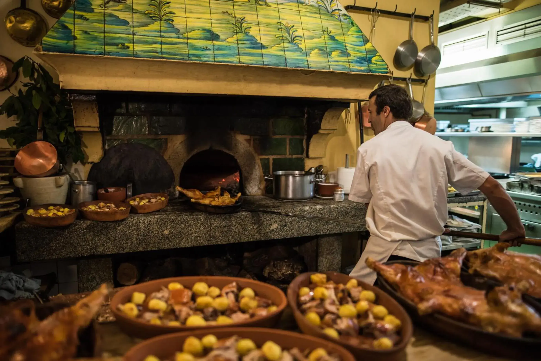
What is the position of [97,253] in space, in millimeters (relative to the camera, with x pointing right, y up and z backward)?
(-1274, -540, -2621)

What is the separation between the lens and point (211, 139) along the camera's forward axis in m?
3.51

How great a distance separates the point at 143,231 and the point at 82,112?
44.7 inches

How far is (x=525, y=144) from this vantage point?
6.33 metres

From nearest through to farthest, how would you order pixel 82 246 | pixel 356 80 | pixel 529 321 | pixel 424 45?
pixel 529 321, pixel 82 246, pixel 356 80, pixel 424 45

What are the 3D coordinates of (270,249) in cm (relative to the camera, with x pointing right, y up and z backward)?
(0, -69, -356)

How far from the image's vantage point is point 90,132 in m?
3.11

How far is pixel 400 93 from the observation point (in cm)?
232

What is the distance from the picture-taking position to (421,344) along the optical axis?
1149mm

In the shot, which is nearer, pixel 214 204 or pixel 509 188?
pixel 214 204

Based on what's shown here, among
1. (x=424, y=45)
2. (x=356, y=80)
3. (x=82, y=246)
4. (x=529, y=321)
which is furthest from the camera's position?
(x=424, y=45)

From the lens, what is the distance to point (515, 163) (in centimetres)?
599

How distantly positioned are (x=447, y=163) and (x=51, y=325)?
2.06m

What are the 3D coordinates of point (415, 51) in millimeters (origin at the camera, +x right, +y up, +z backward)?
(1681, 1487, -4117)

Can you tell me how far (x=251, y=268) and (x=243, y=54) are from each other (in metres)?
1.95

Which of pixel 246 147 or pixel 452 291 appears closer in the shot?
pixel 452 291

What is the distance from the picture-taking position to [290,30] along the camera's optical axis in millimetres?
3014

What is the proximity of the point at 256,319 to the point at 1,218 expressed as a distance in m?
2.34

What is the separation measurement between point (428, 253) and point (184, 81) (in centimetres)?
211

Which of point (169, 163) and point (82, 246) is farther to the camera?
point (169, 163)

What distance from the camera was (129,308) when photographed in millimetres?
1124

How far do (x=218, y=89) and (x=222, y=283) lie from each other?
1894 millimetres

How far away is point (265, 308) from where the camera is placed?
118cm
